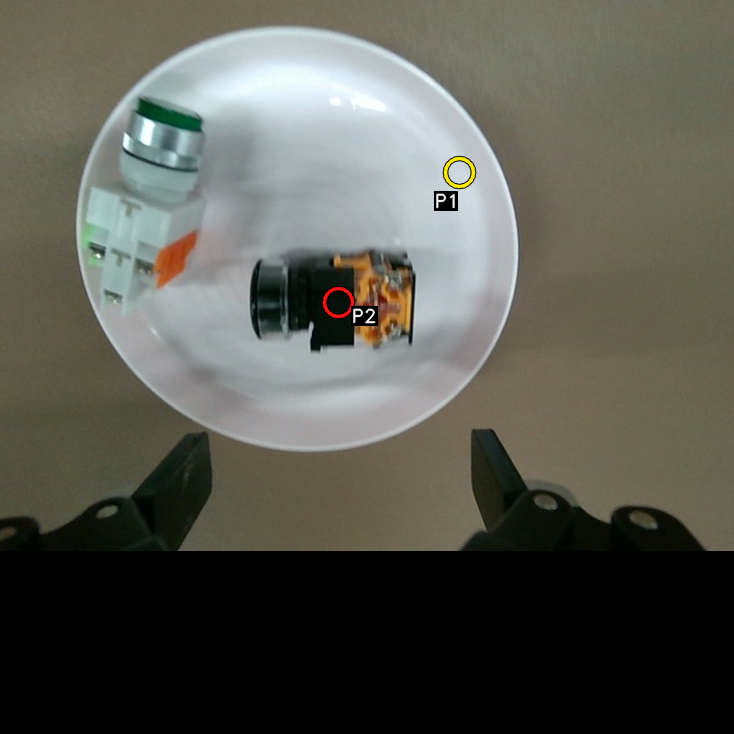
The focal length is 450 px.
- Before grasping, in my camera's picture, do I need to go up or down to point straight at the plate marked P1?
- Should be up.
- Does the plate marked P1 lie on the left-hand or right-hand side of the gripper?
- I'm going with right.
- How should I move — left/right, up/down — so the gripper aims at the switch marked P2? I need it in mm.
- About 1 mm to the left and 47 mm up.
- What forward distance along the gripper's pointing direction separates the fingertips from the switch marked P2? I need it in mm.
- Around 21 mm forward.
